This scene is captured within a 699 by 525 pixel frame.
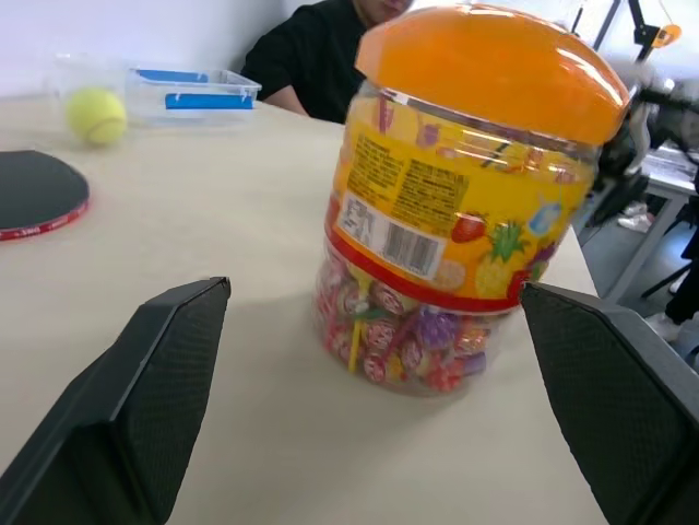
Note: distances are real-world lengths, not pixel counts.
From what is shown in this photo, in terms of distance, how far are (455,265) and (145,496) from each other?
0.148 metres

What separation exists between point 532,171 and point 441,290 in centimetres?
6.2

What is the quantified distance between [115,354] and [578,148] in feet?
0.568

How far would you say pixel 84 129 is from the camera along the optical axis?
1.425ft

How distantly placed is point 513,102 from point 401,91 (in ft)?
0.141

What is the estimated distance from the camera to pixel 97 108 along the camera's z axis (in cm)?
43.3

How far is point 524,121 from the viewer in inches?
6.28

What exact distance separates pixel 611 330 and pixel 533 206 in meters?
0.113

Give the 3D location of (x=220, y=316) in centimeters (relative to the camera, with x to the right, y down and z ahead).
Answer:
(-2.9, 1.2, 9.7)

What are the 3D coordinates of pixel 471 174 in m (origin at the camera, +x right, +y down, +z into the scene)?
(0.047, -0.034, 0.167)

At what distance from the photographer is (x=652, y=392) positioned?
0.061 m

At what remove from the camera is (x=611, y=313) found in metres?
0.074

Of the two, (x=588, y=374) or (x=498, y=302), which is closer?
(x=588, y=374)

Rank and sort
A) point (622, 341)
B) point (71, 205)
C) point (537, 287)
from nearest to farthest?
point (622, 341), point (537, 287), point (71, 205)

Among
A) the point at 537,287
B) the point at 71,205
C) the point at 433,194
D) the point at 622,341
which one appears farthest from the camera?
the point at 71,205

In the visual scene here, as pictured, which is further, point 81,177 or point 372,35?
point 81,177

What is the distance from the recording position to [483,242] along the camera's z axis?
0.588ft

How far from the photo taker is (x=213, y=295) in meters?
0.092

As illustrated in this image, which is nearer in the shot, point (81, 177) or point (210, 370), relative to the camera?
point (210, 370)

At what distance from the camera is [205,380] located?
0.086 metres

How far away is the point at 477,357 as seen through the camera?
0.758ft

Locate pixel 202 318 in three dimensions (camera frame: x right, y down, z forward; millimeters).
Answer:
(-29, 11, 85)

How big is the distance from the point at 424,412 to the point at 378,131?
152 millimetres
